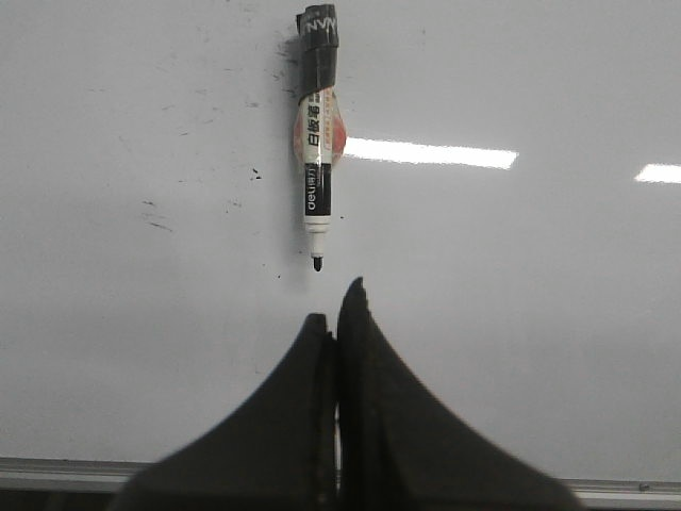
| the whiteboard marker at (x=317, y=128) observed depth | 0.27 meters |
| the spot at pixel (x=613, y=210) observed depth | 0.31 meters |
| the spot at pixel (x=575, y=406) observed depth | 0.32 meters |
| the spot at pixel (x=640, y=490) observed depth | 0.33 meters |
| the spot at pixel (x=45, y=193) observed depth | 0.29 meters |
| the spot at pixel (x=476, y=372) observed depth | 0.32 meters |
